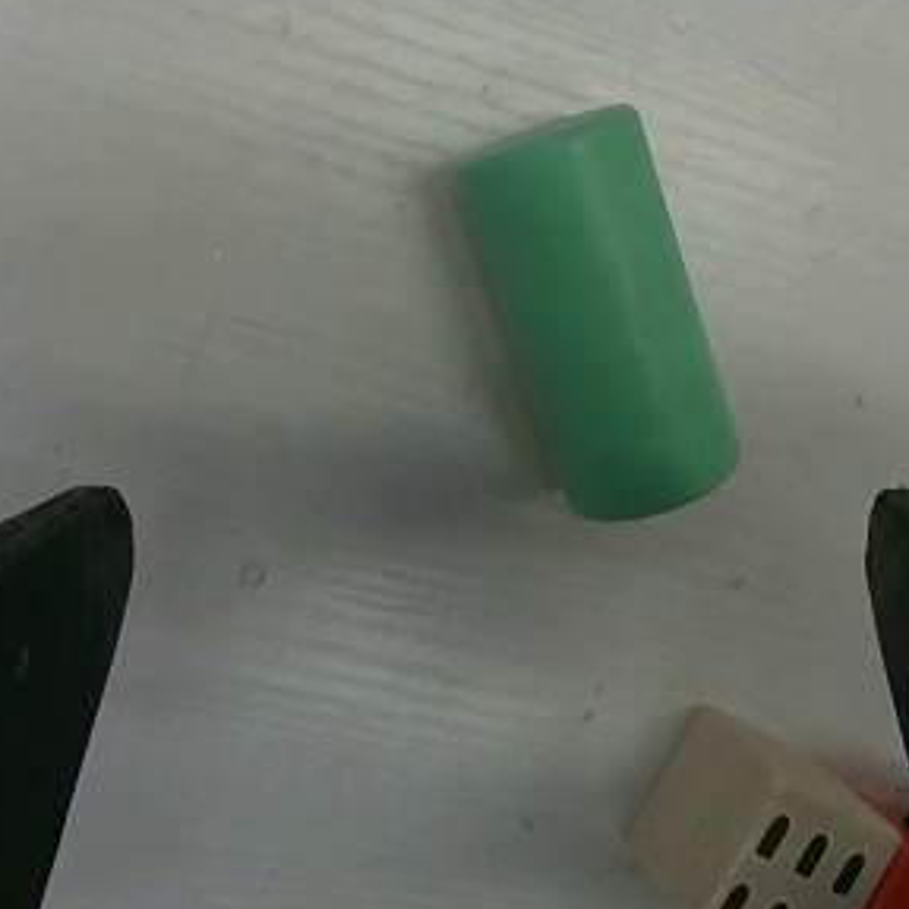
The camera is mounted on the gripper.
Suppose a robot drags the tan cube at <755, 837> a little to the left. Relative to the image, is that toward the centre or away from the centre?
toward the centre
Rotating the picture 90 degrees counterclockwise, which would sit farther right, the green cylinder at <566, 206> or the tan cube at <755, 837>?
the tan cube
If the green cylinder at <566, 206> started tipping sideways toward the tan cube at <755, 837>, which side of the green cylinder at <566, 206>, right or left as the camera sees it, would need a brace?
right
